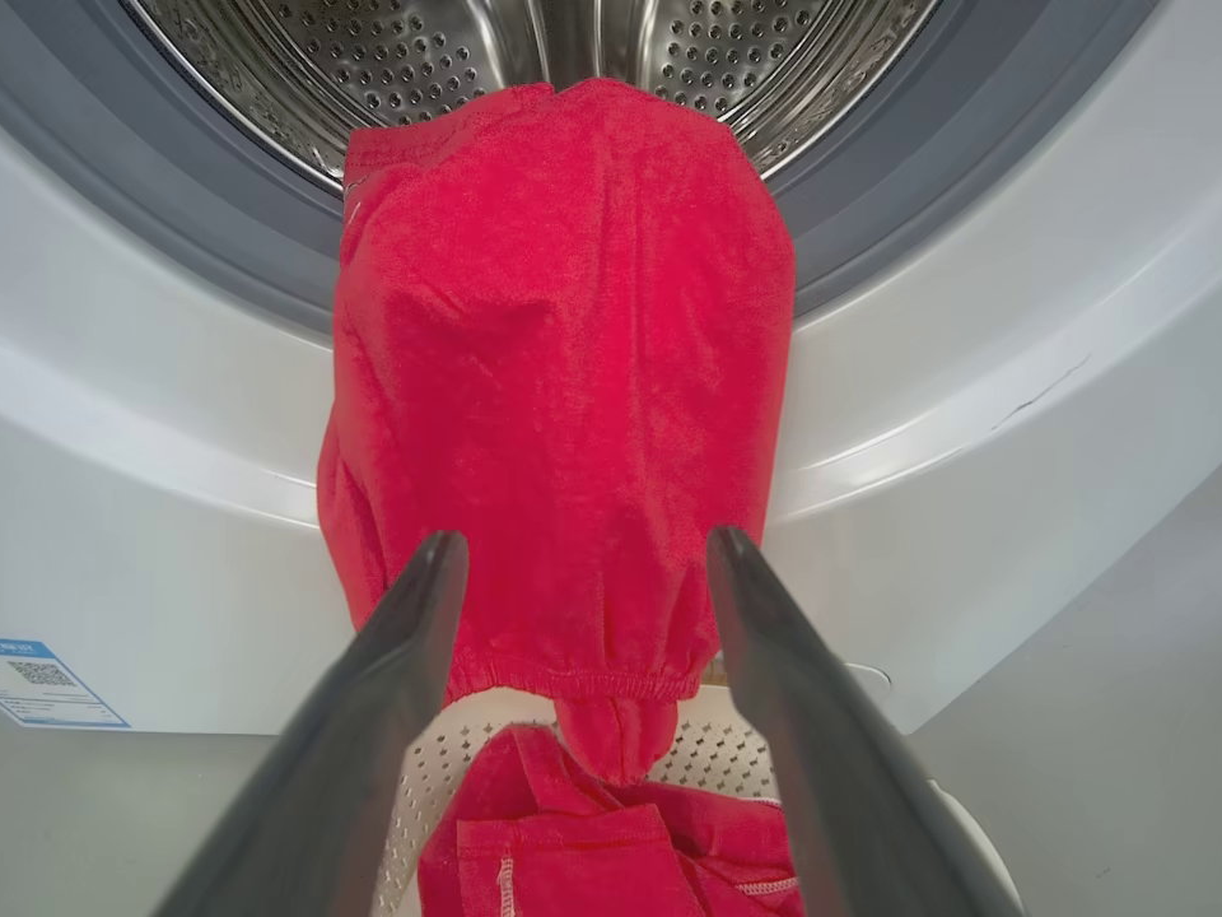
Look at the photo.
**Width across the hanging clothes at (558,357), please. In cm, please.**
13.7 cm

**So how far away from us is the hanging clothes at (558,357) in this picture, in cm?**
17.7 cm

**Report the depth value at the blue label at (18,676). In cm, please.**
34.9 cm

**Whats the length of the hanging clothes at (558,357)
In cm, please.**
20.9 cm

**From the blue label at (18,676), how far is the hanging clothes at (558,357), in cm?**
40.3 cm

